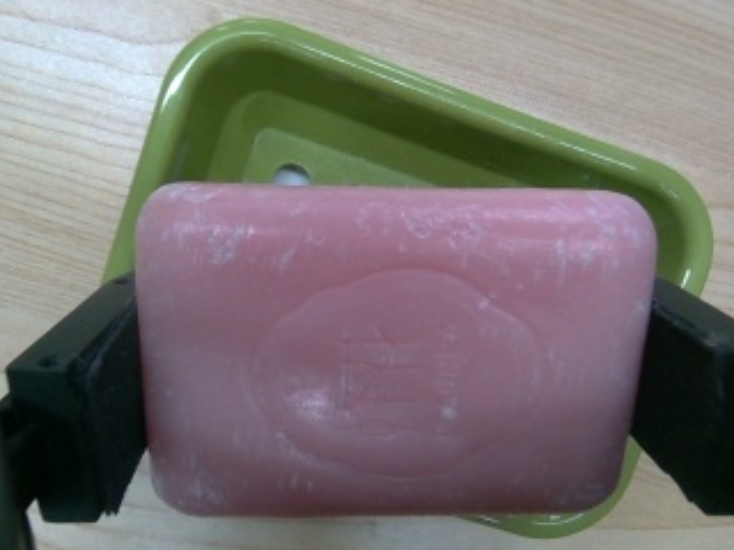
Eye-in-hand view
> From the camera, how far is the pink soap bar at (395, 354)? I need it in mm.
About 70 mm.
> Depth estimate for the spot at pixel (14, 287), please. I need it in mm.
About 135 mm.
> camera to the spot at pixel (613, 260) distance pls
I need it in mm.
About 68 mm.
> What's the camera depth reading for the spot at pixel (331, 464)? I need it in mm.
About 71 mm.
> is the spot at pixel (381, 138) closer than 89 mm to the camera
(yes/no)
No.
> What is the distance between the camera and the spot at pixel (205, 344)? I need it in mm.
About 69 mm.
> distance camera the spot at pixel (563, 321)
I need it in mm.
About 70 mm.
> What's the as-the-crow-flies distance from the spot at pixel (560, 69) to the pink soap bar at (395, 354)? I need it in mm.
About 117 mm.
